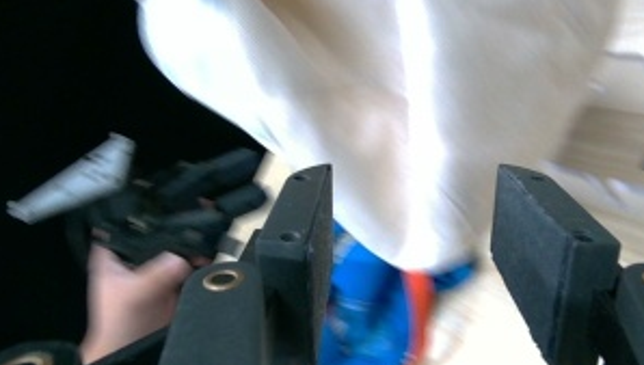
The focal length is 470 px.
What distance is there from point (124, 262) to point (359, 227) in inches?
11.18

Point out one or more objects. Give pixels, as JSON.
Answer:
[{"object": "white cap", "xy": [403, 55]}]

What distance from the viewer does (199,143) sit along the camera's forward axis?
1.218 metres

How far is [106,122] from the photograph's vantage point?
109.7cm

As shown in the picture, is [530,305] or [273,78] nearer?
[530,305]

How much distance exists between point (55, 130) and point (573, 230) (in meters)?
1.154

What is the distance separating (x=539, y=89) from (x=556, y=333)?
0.345ft

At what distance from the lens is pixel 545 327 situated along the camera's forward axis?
0.076 metres

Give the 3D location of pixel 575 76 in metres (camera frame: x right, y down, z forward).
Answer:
(0.093, -0.039, 0.162)

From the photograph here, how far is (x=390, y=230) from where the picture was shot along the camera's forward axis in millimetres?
176

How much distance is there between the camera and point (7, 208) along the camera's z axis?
1045 millimetres

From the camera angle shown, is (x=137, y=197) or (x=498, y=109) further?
(x=137, y=197)

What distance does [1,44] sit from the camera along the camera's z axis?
0.962 metres

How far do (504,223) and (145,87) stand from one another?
1137 mm

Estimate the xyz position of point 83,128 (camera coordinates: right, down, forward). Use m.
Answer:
(-0.513, -0.118, 1.075)

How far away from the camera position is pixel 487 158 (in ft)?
0.513

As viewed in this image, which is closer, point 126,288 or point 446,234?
point 446,234

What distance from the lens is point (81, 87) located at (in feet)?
3.454
